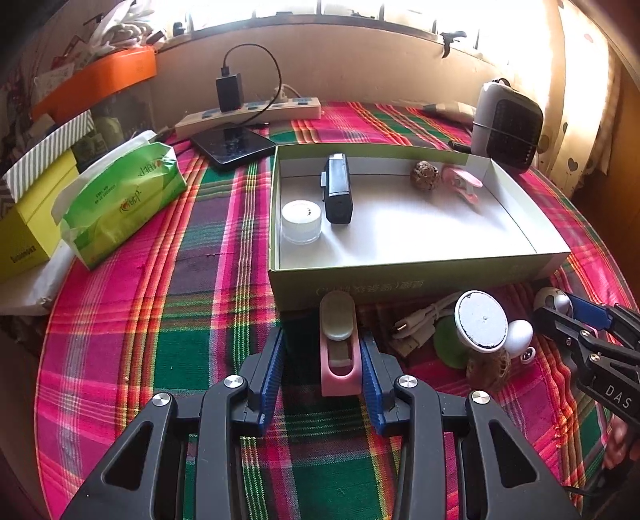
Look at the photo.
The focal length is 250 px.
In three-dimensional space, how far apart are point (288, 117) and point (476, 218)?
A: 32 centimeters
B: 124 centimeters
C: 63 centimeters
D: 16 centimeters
A
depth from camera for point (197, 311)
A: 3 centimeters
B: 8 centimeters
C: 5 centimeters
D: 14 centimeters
D
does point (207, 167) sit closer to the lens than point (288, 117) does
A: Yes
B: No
A
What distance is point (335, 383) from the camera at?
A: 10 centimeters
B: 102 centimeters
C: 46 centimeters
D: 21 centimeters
A
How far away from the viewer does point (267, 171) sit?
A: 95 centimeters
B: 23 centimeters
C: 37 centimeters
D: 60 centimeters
B
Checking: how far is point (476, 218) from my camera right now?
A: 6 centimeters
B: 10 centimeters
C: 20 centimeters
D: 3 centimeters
C
